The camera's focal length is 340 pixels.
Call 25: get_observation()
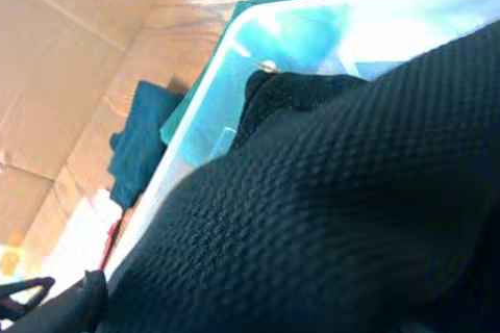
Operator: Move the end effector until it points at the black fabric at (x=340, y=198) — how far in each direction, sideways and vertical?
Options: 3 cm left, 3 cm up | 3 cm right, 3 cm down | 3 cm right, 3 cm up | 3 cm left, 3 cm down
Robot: 3 cm right, 3 cm up
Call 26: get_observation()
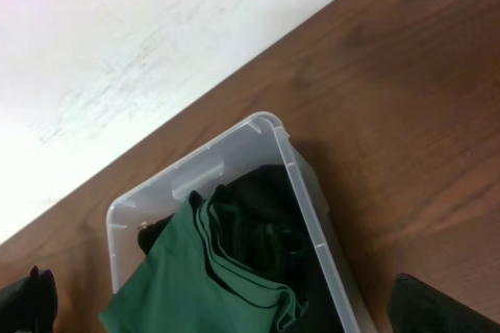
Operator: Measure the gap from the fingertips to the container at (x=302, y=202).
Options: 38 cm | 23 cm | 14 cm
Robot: 23 cm
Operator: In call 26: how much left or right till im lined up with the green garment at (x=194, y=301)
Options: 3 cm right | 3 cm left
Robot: 3 cm left
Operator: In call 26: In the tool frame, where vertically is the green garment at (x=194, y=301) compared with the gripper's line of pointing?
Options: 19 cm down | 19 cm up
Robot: 19 cm down
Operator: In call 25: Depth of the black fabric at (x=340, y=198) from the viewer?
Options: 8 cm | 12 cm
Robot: 8 cm
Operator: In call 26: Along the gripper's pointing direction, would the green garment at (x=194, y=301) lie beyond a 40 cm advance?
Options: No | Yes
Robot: No
